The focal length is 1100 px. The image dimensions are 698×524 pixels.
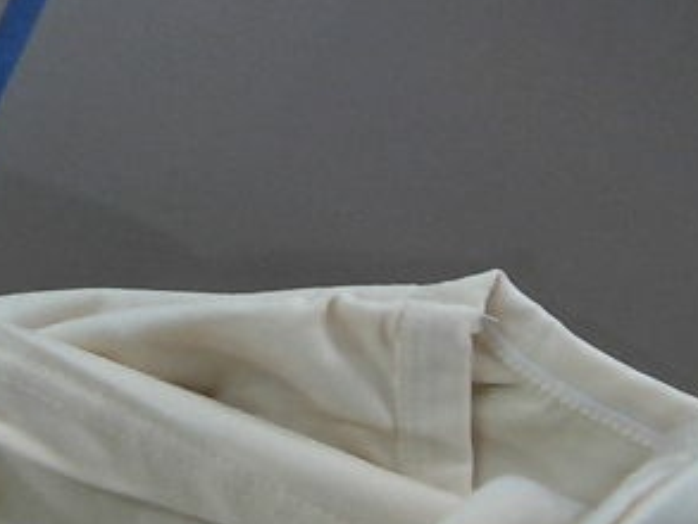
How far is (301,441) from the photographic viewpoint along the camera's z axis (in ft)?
0.884

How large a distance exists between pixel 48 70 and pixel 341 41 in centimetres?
8.0

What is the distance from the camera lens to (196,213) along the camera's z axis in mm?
287

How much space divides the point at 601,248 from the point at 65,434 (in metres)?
0.137

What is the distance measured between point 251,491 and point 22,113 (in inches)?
4.60

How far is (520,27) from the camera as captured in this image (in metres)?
0.271

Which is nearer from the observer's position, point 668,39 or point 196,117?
point 668,39

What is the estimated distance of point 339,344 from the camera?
27.2cm

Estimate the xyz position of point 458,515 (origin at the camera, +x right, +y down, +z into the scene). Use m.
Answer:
(0.022, 0.051, 0.226)

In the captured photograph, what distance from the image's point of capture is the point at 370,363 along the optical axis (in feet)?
0.893

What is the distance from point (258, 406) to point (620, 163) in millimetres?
108

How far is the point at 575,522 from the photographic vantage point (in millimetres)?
226

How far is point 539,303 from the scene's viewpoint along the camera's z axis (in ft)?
0.888

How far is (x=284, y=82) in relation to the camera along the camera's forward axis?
281 millimetres

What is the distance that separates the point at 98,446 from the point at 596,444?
120mm

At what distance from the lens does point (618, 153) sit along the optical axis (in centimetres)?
26.8

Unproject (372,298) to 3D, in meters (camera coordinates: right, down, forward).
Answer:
(0.006, 0.009, 0.272)

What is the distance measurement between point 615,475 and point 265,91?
12.8 cm

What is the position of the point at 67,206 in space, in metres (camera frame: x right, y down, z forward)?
(-0.075, -0.015, 0.293)
